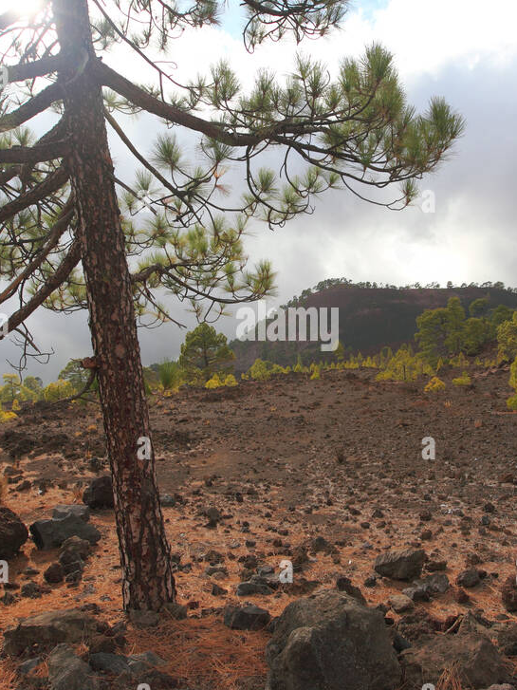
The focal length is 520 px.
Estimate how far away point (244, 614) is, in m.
3.57
